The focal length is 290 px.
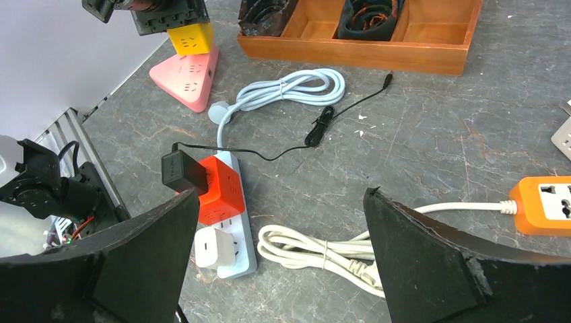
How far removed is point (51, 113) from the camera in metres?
0.669

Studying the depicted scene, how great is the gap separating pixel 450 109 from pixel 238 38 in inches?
13.48

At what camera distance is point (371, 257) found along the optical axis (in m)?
0.304

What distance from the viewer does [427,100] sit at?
374 millimetres

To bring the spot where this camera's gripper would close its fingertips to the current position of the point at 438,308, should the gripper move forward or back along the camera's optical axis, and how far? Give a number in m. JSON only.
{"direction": "back", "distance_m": 0.071}

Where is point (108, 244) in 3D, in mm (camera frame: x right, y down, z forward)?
(-48, 22, 79)

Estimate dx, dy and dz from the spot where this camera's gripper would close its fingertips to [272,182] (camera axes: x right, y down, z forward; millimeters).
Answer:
(-15, 11, 257)

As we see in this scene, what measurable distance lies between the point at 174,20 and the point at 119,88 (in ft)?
1.072

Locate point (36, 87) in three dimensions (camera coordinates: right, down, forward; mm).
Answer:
(-534, -163, 623)

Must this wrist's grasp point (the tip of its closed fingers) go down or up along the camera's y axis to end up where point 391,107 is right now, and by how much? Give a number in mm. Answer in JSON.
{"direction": "up", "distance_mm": 91}

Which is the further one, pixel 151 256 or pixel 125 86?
pixel 125 86

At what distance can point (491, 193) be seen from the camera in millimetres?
306

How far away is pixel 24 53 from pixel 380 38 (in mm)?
679

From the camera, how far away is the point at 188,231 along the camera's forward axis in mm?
132

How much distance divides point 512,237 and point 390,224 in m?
0.255

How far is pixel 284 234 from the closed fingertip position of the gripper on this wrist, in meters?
0.197

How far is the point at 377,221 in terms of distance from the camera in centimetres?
12.9

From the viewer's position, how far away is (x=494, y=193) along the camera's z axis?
11.98 inches

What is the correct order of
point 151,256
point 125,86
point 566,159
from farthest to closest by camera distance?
point 125,86, point 566,159, point 151,256

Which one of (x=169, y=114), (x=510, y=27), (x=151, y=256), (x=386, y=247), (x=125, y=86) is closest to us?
(x=151, y=256)

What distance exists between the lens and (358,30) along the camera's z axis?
1.228ft

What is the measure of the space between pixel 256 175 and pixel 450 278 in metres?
0.356

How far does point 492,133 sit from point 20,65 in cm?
83.1

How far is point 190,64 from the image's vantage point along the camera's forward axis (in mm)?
527

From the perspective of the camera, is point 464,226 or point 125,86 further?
point 125,86

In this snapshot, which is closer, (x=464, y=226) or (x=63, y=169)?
(x=464, y=226)

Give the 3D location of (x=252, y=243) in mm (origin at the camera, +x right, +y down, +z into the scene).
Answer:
(-41, 103, 370)
